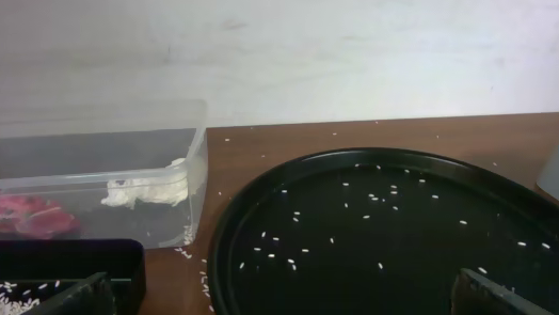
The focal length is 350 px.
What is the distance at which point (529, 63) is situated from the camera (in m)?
0.606

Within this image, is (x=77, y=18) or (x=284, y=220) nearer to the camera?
(x=284, y=220)

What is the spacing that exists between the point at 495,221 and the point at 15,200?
18.43 inches

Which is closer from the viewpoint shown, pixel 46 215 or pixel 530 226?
pixel 46 215

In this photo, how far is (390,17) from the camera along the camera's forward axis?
0.563 metres

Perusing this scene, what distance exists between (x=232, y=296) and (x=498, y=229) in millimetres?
282

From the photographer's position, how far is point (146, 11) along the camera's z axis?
54.9cm

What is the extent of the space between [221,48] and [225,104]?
95mm

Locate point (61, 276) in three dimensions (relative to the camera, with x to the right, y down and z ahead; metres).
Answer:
(-0.202, 0.110, 0.319)

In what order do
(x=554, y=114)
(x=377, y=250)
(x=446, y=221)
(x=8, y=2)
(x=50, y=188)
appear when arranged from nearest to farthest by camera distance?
(x=50, y=188)
(x=377, y=250)
(x=446, y=221)
(x=8, y=2)
(x=554, y=114)

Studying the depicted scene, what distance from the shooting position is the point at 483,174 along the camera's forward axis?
419 millimetres

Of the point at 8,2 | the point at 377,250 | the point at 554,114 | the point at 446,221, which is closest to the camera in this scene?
the point at 377,250

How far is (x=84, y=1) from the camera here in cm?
54.2

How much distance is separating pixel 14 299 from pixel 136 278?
118 millimetres

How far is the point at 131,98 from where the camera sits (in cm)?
61.6

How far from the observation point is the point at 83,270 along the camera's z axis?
31.7cm

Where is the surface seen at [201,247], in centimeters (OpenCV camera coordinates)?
(-8.1, 9.2, 35.5)

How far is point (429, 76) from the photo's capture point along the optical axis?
0.610 metres

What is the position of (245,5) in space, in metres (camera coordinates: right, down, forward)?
(-0.052, -0.237, 0.549)

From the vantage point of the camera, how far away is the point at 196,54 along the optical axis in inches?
22.91

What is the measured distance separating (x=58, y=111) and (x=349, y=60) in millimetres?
522

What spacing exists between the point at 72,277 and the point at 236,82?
391 millimetres
